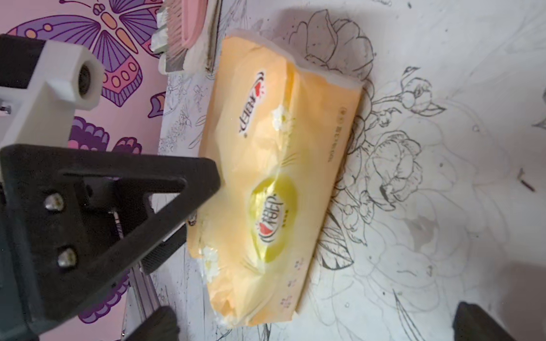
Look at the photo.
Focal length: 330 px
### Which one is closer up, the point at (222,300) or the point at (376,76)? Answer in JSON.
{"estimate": "point at (376,76)"}

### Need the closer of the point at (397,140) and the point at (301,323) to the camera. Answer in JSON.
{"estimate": "point at (397,140)"}

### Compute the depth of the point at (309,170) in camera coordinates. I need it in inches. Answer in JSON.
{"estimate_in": 5.6}

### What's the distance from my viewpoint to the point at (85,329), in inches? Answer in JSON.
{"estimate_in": 24.1}

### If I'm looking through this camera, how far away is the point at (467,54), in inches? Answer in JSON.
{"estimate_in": 4.2}

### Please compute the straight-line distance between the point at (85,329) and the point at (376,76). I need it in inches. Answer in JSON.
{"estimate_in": 25.6}

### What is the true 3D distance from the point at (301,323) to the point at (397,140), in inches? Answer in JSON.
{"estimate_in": 4.4}

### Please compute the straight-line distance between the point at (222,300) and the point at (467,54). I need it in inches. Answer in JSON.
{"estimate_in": 5.9}

